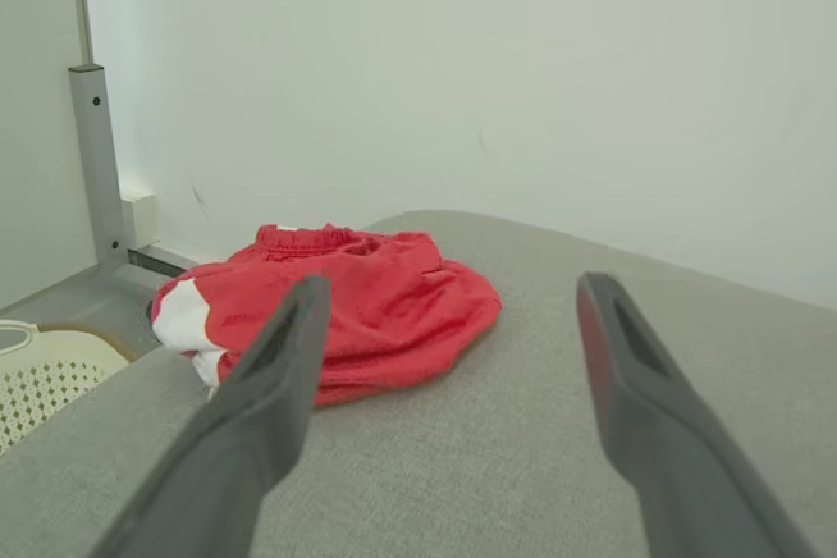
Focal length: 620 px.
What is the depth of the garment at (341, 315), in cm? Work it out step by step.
Physical size ≈ 19.7 cm
Opposite edges: (151, 315), (497, 315)
Size in pixels = 497 - 151 = 346 px
Depth = focal length · physical size / size in pixels = 620 · 19.7 / 346 = 35.3 cm
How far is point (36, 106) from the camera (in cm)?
83.0
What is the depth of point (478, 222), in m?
0.593
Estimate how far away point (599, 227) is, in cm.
71.6
